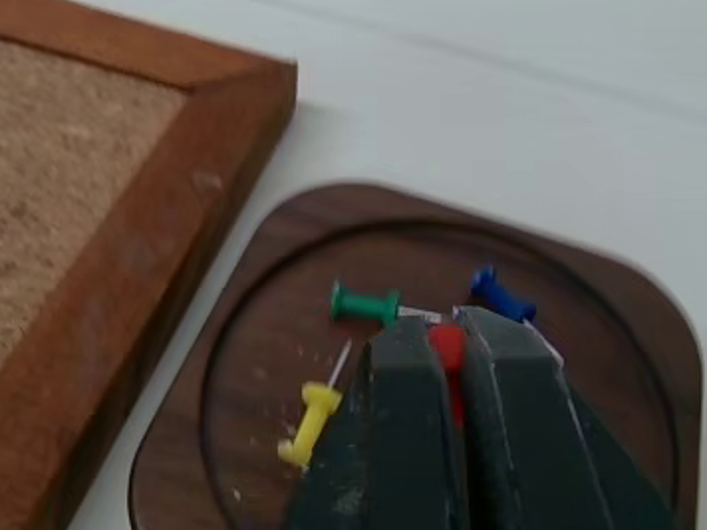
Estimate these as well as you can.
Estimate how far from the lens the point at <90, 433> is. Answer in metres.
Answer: 0.123
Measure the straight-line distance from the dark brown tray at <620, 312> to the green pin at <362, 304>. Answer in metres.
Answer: 0.050
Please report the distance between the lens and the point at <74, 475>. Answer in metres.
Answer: 0.121
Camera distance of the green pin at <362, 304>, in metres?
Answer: 0.143
